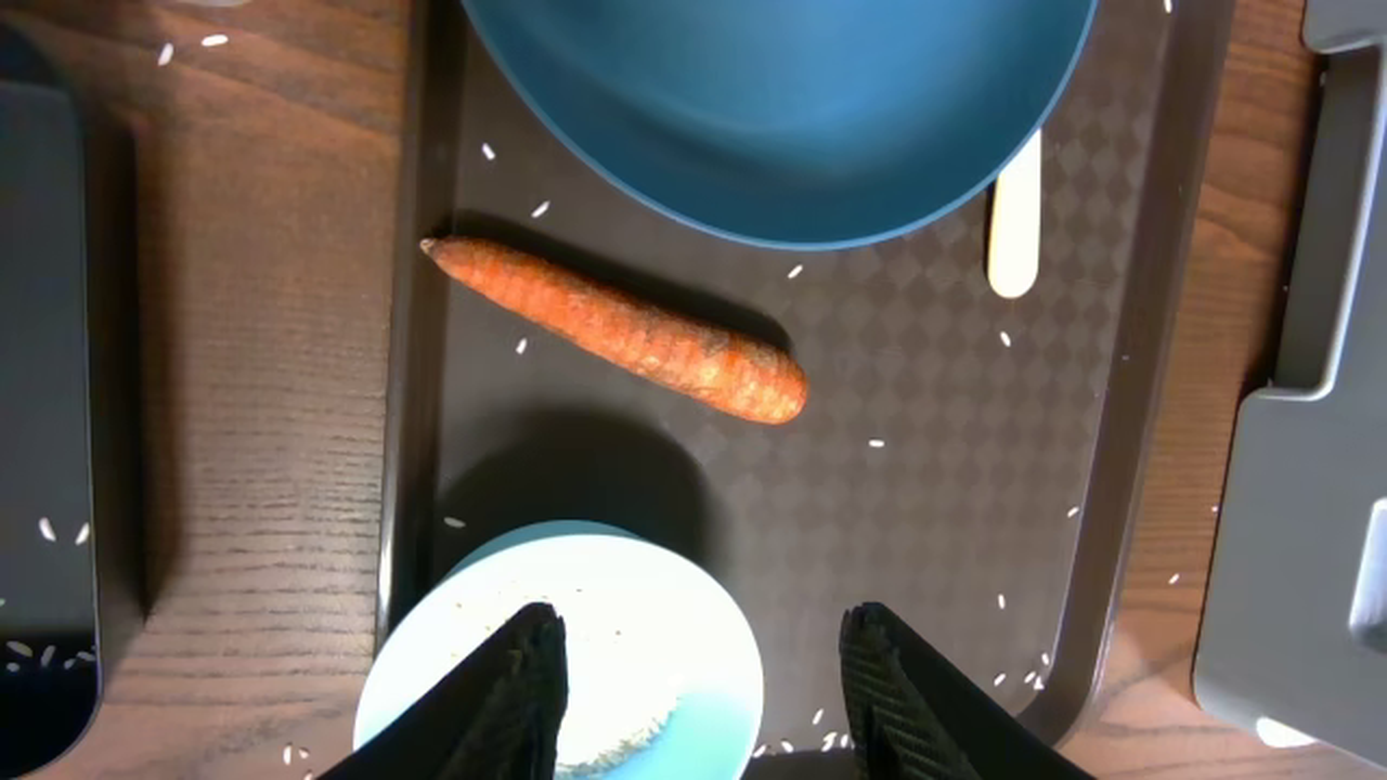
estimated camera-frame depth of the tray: 290mm
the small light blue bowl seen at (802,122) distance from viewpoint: 244mm
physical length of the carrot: 125mm
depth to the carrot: 222mm
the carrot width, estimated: 21mm
